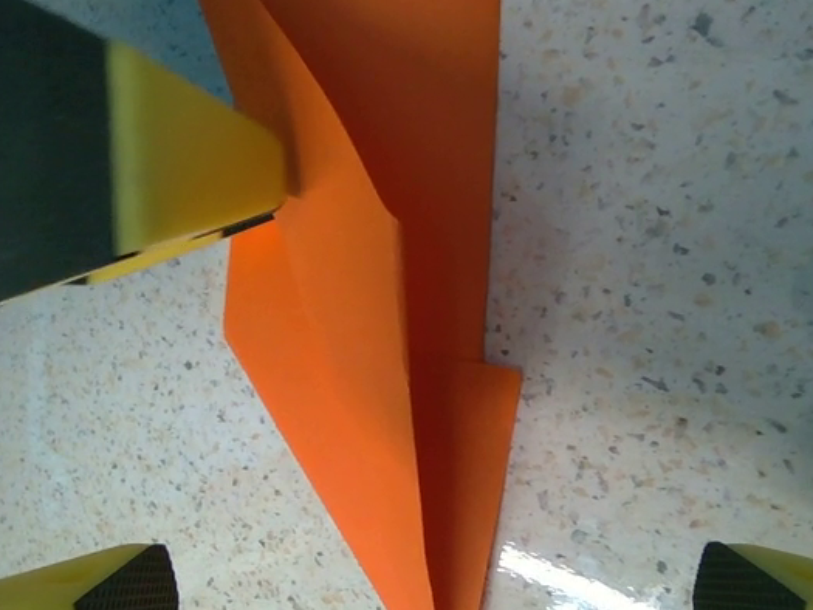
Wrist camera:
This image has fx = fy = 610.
> How deep is the paper at pixel (x=381, y=126) relative to the fingertips, in the gripper's pointing direction?
Options: 4 inches | 7 inches | 15 inches | 29 inches
4 inches
> Report the horizontal and vertical correction that brings the gripper in line with the paper at pixel (x=381, y=126).
Options: left 1 inch, then down 2 inches | left 1 inch, then up 2 inches
left 1 inch, then up 2 inches
